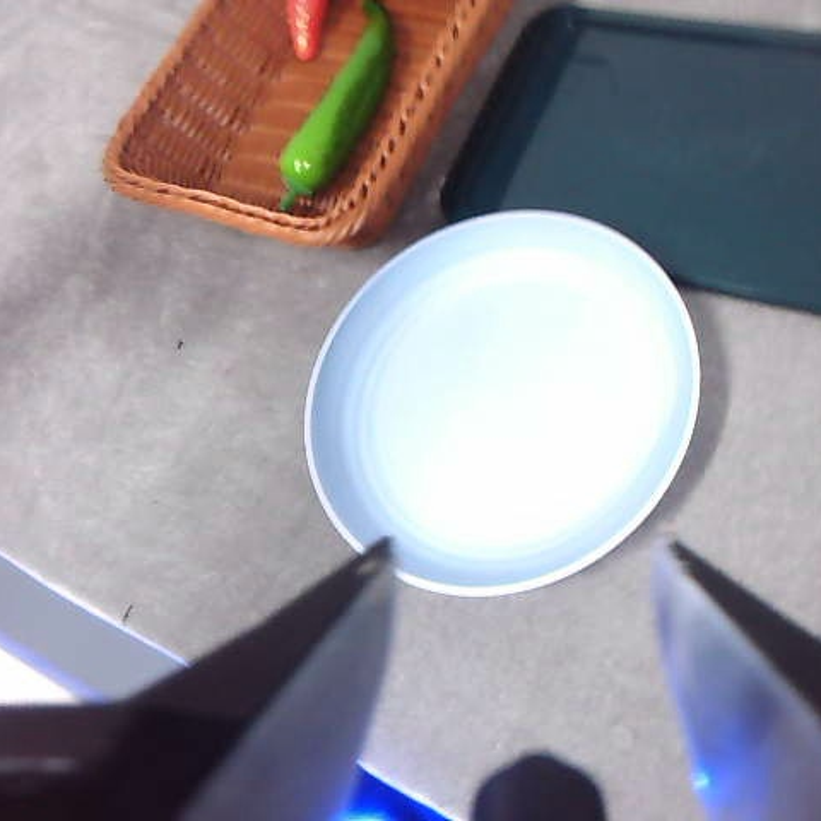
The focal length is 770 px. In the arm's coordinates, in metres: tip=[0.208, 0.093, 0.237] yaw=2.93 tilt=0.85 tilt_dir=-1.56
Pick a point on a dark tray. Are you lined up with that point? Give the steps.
Dark tray: pixel (739, 158)
Spot straight below the gripper: (657, 713)
Offset right in the picture ~ 0.063 m
Offset up in the picture ~ 0.268 m
Picture right, in the arm's axes = (cos(yaw), sin(yaw)) = (cos(2.93), sin(2.93)) = (-0.978, 0.210)
Picture up, in the arm's axes = (-sin(yaw), cos(yaw)) = (-0.210, -0.978)
Move = offset right * picture right + offset up * picture up = 0.063 * (-0.978, 0.210) + 0.268 * (-0.210, -0.978) = (-0.118, -0.249) m
New position = tip + move = (0.208, 0.093) + (-0.118, -0.249) = (0.090, -0.156) m
Length of the move = sqrt((-0.118)**2 + (-0.249)**2) = 0.276 m
Lined up (within 0.02 m)? 0.276 >= 0.02, so no
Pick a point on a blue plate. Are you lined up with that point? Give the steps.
Blue plate: pixel (505, 402)
Spot straight below the gripper: (657, 713)
Offset right in the picture ~ -0.066 m
Offset up in the picture ~ 0.149 m
Picture right, in the arm's axes = (cos(yaw), sin(yaw)) = (cos(2.93), sin(2.93)) = (-0.978, 0.210)
Picture up, in the arm's axes = (-sin(yaw), cos(yaw)) = (-0.210, -0.978)
Move = offset right * picture right + offset up * picture up = -0.066 * (-0.978, 0.210) + 0.149 * (-0.210, -0.978) = (0.033, -0.160) m
New position = tip + move = (0.208, 0.093) + (0.033, -0.160) = (0.241, -0.067) m
Length of the move = sqrt(0.033**2 + (-0.160)**2) = 0.163 m
Lined up (within 0.02 m)? 0.163 >= 0.02, so no
